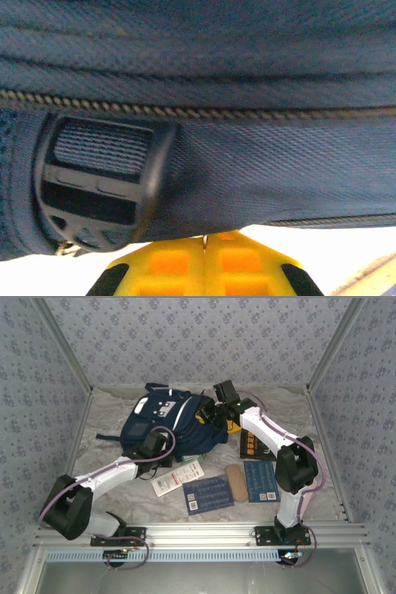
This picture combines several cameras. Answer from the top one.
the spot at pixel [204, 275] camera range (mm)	60
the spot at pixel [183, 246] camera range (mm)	73
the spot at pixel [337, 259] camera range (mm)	182
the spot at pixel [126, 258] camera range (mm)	67
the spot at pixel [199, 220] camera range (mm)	87
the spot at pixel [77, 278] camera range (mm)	140
